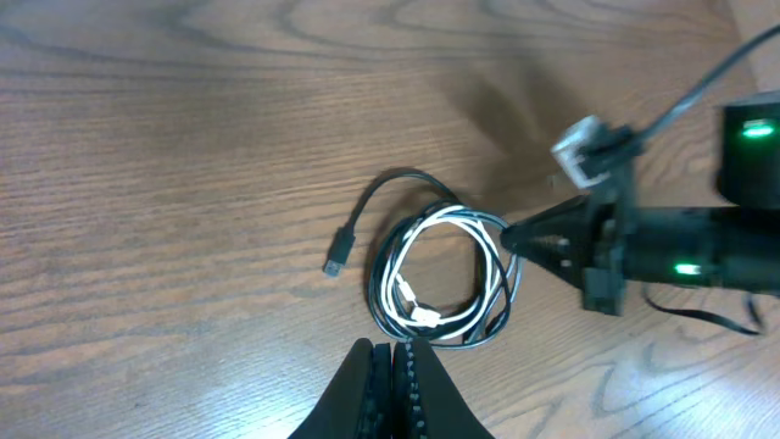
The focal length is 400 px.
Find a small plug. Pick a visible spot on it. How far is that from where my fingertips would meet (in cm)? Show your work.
Where the fingertips would meet: pixel (388, 360), depth ≈ 9.5 cm
Small plug: pixel (339, 250), depth ≈ 33.8 cm
Forward = object depth − fingertip depth = 33.8 − 9.5 = 24.3 cm
Right of the fingertips ≈ -4.5 cm
Down from the fingertips ≈ -0.8 cm
Total distance = √(forward² + right² + down²) = √(24.3² + (-4.5)² + (-0.8)²) = 24.7 cm
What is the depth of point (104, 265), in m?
0.274
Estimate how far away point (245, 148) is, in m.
0.325
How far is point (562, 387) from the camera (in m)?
0.415
